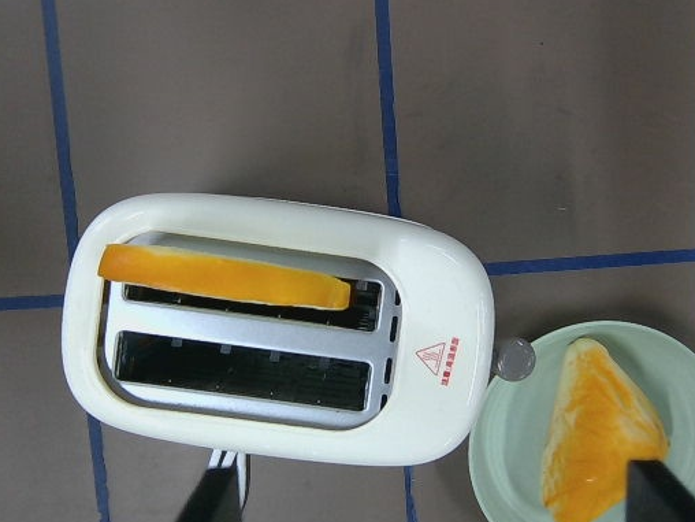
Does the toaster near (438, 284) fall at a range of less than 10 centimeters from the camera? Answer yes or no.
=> no
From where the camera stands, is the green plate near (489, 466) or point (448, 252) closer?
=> point (448, 252)
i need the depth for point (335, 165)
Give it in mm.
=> 477 millimeters
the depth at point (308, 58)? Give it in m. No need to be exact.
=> 0.47 meters
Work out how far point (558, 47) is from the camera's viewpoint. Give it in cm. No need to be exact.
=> 46 centimeters
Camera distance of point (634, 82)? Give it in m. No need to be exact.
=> 0.46 meters
